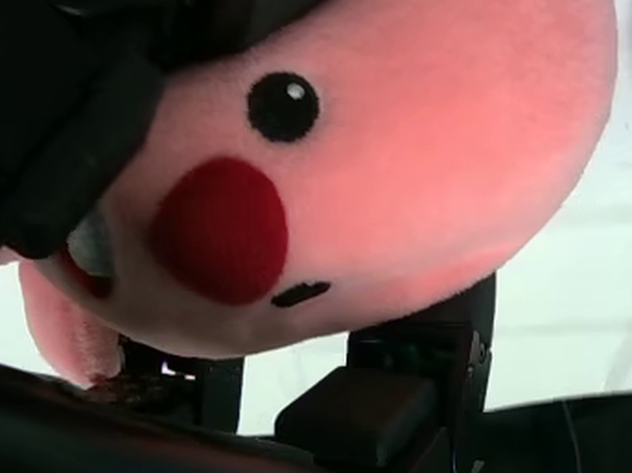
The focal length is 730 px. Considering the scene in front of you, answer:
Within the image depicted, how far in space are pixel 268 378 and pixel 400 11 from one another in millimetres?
324

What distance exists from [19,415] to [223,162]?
0.05 metres

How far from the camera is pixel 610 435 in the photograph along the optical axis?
0.71 metres

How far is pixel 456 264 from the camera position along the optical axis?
0.11 metres

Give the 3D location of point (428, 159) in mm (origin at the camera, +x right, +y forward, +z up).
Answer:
(16, 103, 11)

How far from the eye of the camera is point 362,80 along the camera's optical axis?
9.8 centimetres

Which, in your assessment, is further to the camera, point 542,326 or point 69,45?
point 542,326

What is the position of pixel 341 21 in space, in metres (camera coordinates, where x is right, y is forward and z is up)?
(0.004, 0.097, 0.028)

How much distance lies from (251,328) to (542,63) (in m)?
0.06

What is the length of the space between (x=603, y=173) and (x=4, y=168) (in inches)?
9.28

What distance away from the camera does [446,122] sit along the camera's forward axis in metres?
0.10

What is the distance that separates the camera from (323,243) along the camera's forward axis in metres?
0.10

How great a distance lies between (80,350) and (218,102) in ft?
0.15

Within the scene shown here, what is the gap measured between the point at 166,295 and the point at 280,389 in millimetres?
317

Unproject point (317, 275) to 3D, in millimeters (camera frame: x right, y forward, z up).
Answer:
(0, 103, -6)

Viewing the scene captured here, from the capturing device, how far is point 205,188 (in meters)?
0.10

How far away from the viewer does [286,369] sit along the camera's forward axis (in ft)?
1.29

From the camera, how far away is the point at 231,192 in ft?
0.34

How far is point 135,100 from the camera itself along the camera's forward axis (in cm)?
7.9
